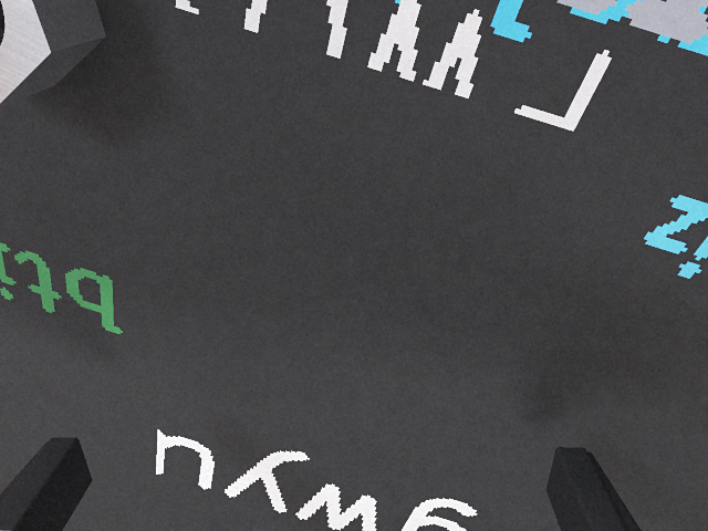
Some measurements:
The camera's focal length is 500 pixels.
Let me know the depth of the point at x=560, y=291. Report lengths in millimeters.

92 millimeters.

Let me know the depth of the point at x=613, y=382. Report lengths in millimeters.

102 millimeters.

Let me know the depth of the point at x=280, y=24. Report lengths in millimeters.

76 millimeters.

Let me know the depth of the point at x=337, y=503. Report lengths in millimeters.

142 millimeters.

